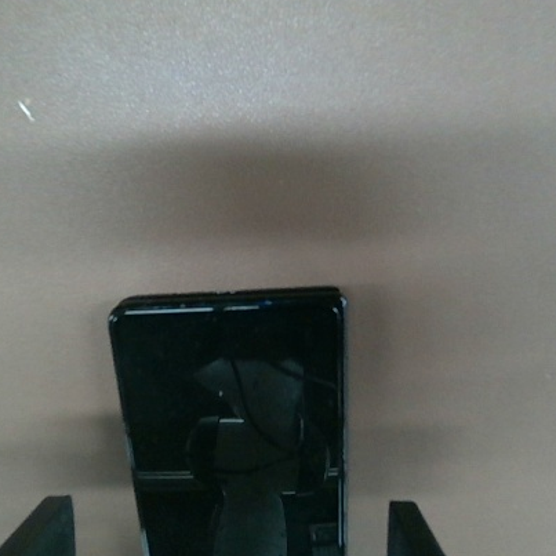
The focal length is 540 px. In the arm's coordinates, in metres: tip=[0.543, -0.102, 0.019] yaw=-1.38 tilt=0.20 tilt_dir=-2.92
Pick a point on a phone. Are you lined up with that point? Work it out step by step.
Phone: pixel (225, 398)
Spot straight below the gripper: (237, 489)
Gap right in the picture: about -0.003 m
Gap up in the picture: about 0.033 m
Picture right, in the arm's axes = (cos(yaw), sin(yaw)) = (cos(-1.38), sin(-1.38)) = (0.190, -0.982)
Picture up, in the arm's axes = (-sin(yaw), cos(yaw)) = (0.982, 0.190)
Move = gap right * picture right + gap up * picture up = -0.003 * (0.190, -0.982) + 0.033 * (0.982, 0.190) = (0.032, 0.009) m
Goal = tip + move = (0.543, -0.102) + (0.032, 0.009) = (0.575, -0.093) m
Distance to move = sqrt(0.032^2 + 0.009^2) = 0.033 m
Lined up (within 0.02 m)? 0.033 >= 0.02, so no
